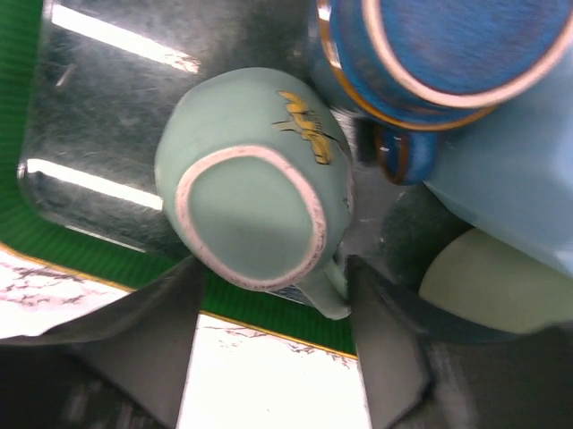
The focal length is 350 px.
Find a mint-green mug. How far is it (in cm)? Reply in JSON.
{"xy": [252, 191], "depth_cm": 10.0}
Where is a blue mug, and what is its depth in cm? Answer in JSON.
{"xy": [448, 46], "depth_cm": 7.7}
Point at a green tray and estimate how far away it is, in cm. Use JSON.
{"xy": [81, 236], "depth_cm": 16.9}
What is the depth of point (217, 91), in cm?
11.0
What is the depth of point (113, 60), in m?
0.147
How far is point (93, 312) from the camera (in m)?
0.088
